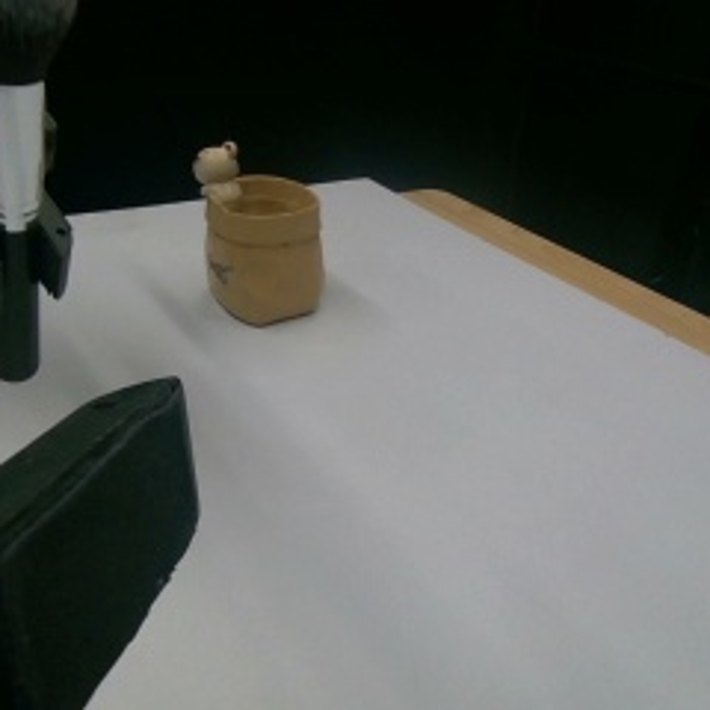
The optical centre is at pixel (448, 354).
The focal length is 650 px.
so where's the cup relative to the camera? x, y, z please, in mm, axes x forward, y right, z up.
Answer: (397, -113, 65)
